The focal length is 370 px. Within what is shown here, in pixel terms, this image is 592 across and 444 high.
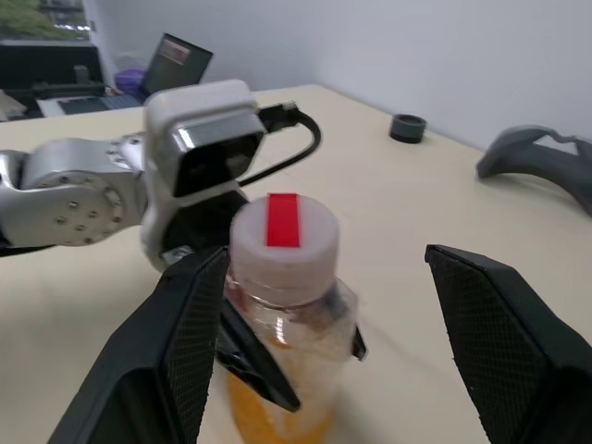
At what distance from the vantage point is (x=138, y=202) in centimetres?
24.7

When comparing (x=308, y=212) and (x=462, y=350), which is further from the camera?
(x=308, y=212)

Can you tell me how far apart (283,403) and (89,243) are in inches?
7.20

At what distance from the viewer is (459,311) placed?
0.282 feet

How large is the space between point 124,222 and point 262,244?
163mm

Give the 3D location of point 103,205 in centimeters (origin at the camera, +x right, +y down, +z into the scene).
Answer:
(-12.4, -1.1, 23.7)

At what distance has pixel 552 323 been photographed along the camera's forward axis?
0.210 feet

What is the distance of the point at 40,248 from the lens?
0.24m

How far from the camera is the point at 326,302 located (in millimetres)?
145

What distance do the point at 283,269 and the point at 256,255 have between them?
0.01m

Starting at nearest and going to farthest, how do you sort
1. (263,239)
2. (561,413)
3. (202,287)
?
1. (561,413)
2. (202,287)
3. (263,239)

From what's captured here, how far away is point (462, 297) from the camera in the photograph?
0.08m

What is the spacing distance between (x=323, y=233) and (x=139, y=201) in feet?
0.53

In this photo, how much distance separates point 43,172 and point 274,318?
179 mm

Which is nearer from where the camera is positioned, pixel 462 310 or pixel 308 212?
pixel 462 310

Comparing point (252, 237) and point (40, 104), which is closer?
point (252, 237)

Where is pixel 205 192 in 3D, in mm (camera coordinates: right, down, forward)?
(-46, -16, 192)

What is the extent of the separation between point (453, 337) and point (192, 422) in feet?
0.21

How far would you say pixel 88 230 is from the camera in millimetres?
242

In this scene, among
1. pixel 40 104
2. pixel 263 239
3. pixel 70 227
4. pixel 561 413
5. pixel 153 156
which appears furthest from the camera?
pixel 40 104

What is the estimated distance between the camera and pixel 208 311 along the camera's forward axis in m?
0.08

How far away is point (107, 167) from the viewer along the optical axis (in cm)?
23.3

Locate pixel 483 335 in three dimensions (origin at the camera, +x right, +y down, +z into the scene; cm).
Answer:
(3.9, 2.3, 7.5)
